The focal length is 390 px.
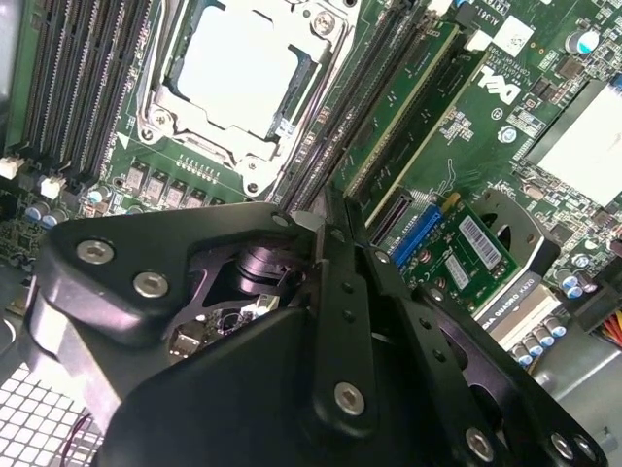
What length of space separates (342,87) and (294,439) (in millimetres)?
146

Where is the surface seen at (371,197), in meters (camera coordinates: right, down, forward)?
(0.029, -0.015, 0.182)

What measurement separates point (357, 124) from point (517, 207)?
0.252ft

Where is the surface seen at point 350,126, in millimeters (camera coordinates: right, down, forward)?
(19, -48, 178)

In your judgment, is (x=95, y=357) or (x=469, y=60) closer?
(x=95, y=357)

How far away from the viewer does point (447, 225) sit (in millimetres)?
180

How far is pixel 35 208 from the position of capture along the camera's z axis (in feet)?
0.65

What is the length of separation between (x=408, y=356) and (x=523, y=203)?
146mm

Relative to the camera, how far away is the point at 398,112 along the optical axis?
17.2 cm

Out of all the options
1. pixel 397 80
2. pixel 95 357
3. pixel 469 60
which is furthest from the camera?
pixel 397 80

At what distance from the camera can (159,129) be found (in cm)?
17.9

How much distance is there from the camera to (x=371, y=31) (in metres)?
0.16

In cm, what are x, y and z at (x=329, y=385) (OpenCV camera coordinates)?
(0.3, 2.7, 6.6)

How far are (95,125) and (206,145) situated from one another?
52 mm

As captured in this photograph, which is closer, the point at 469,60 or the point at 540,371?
the point at 469,60

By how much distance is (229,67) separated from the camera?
0.531ft

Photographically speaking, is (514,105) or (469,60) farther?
(514,105)

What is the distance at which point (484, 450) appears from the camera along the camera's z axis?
0.214 ft

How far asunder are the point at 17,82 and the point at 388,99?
16.8 centimetres

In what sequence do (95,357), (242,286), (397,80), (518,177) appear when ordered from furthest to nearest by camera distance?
1. (518,177)
2. (397,80)
3. (242,286)
4. (95,357)

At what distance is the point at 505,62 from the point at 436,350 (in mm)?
137

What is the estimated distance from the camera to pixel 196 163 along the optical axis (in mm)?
190

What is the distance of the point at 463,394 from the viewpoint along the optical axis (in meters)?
0.08
